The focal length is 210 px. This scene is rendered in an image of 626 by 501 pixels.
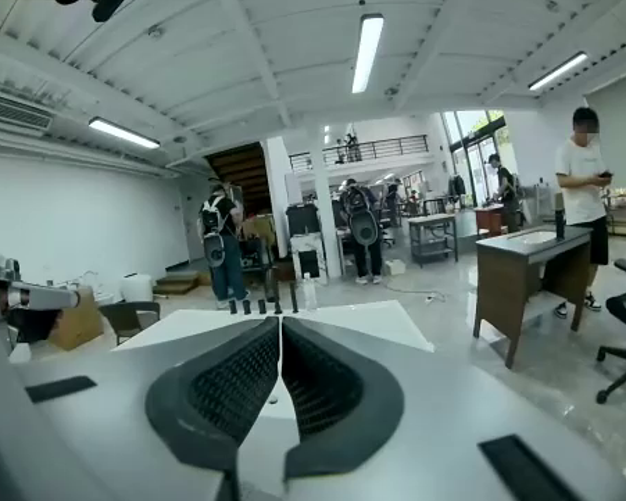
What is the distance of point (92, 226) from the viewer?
221.5 centimetres

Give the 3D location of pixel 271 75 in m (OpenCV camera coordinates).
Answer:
(-0.394, -1.861, 1.717)

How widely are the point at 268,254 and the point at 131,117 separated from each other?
3.035 m

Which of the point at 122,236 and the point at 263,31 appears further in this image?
the point at 122,236

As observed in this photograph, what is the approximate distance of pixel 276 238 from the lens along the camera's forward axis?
146.21 inches

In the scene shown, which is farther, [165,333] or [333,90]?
[333,90]

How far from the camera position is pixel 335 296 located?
272.1 centimetres

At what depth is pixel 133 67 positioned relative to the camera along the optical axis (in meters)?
1.086

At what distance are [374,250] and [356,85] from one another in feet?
6.750

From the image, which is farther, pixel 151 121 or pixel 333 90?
pixel 333 90

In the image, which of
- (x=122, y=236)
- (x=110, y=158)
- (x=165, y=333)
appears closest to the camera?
(x=165, y=333)

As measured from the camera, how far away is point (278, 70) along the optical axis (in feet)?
5.964

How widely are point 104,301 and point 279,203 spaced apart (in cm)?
334.4

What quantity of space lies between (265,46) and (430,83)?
258.9 centimetres

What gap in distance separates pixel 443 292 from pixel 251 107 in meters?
3.312

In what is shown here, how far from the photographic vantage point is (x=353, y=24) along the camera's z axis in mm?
1282

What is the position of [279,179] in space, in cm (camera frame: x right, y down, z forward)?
(-66.0, -143.3, 401.5)

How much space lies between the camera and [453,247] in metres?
3.334

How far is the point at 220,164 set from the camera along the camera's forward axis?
380.2cm

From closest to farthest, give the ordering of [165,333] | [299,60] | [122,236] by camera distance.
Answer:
[165,333] < [299,60] < [122,236]

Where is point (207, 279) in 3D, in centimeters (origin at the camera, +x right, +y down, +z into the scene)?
(-203.6, 62.6, 378.2)

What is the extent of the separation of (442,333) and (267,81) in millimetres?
3001

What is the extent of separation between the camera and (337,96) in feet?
8.607
